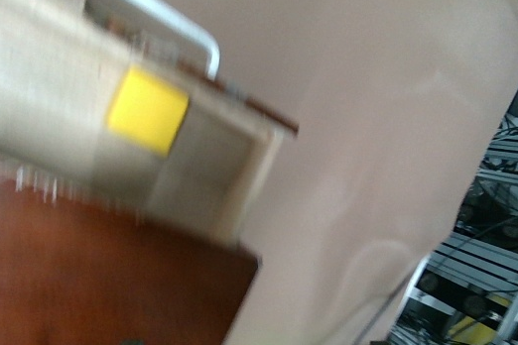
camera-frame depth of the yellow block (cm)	30.3
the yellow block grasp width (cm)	5.4
